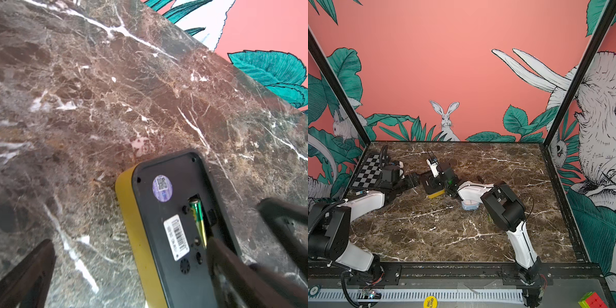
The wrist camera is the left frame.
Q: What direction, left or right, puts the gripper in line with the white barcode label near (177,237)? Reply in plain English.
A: To line up with the white barcode label near (177,237), the gripper must shift right.
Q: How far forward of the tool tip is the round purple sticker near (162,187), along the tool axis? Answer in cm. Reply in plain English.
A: Counting only the direction the gripper points, the round purple sticker near (162,187) is ahead of the jaw tips by 7.0cm.
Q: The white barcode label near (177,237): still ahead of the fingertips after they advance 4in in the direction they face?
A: no
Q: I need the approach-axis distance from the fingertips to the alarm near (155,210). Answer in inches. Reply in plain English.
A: In the gripper's forward direction, the gap from the tips to the alarm near (155,210) measures 2.1in.
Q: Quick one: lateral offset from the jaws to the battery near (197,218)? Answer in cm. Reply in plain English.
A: Measured left/right from the fingertips, the battery near (197,218) sits 6.9cm right.
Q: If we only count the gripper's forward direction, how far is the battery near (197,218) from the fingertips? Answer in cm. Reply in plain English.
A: The approach depth from the fingertips to the battery near (197,218) is about 6.4cm.
